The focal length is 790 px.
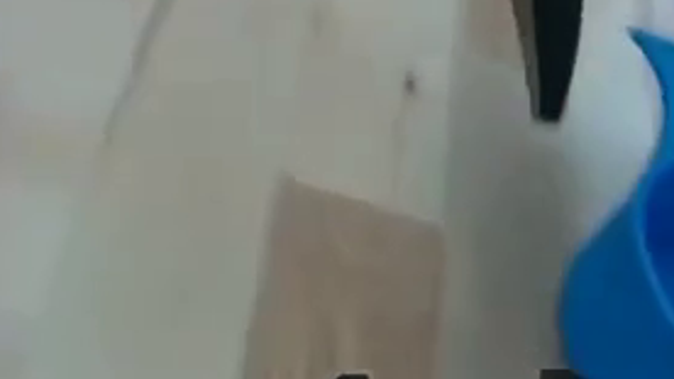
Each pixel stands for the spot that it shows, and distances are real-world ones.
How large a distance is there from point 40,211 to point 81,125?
2.9 centimetres

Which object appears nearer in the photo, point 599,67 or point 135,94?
point 135,94

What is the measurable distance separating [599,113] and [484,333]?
118 millimetres

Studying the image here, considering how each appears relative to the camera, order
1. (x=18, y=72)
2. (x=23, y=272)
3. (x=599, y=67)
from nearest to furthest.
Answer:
(x=23, y=272) < (x=18, y=72) < (x=599, y=67)

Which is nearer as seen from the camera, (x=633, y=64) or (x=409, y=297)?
(x=409, y=297)

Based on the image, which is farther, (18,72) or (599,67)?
(599,67)

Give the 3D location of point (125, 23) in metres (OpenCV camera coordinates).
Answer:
(-0.062, -0.048, 0.242)

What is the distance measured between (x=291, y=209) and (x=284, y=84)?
0.046 metres

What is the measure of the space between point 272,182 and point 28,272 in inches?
2.76

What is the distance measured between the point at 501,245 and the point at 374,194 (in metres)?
0.043

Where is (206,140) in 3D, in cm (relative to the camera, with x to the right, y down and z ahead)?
(-3.6, -1.3, 22.7)

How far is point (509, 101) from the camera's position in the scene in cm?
28.5

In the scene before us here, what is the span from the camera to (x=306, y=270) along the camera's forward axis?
0.215m

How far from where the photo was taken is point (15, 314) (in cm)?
18.3

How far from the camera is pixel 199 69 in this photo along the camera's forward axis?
0.242 metres

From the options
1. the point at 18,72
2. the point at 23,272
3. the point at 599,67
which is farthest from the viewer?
the point at 599,67

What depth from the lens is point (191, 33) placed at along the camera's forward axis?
24.9 centimetres

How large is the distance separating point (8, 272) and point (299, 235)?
7.4cm

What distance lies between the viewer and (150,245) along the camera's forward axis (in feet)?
0.666

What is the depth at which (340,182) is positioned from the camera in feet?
0.776

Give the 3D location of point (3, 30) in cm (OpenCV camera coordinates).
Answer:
(-9.0, -4.3, 22.6)

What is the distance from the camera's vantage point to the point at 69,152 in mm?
210

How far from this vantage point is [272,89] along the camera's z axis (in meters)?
0.248
